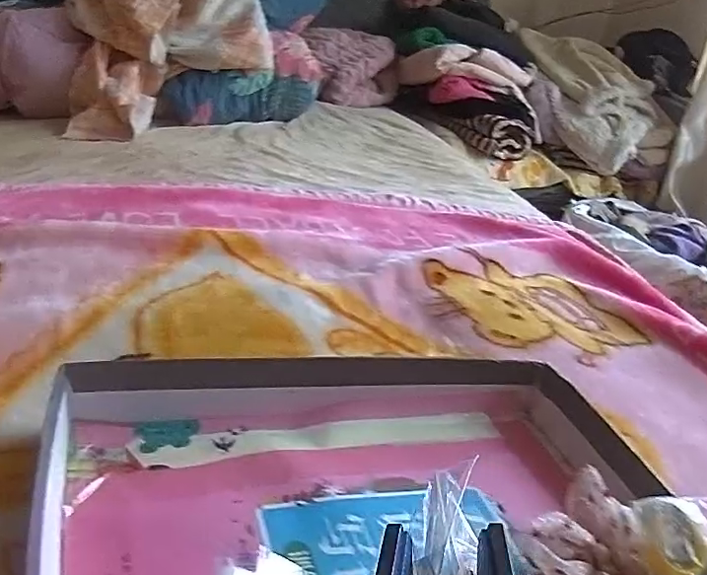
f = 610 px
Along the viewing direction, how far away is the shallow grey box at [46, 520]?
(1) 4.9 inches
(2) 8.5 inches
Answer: 2
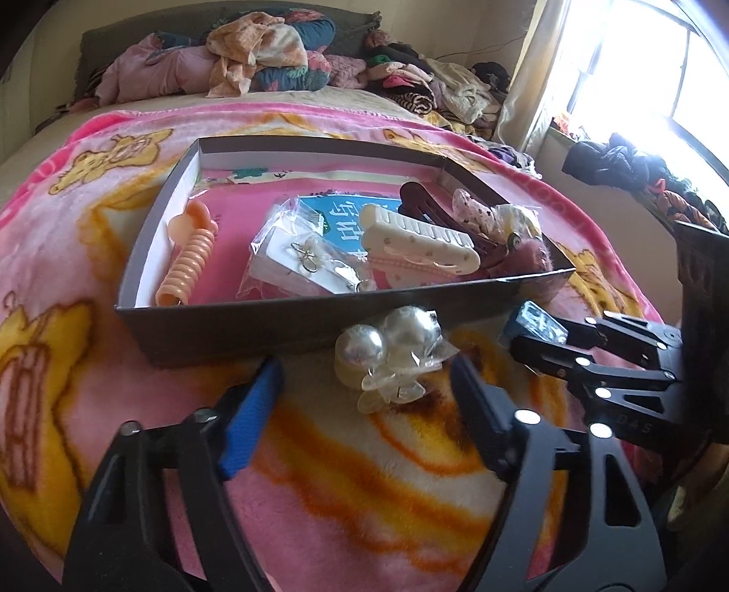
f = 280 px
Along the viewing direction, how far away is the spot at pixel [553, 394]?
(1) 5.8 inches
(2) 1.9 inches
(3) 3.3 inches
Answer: 1
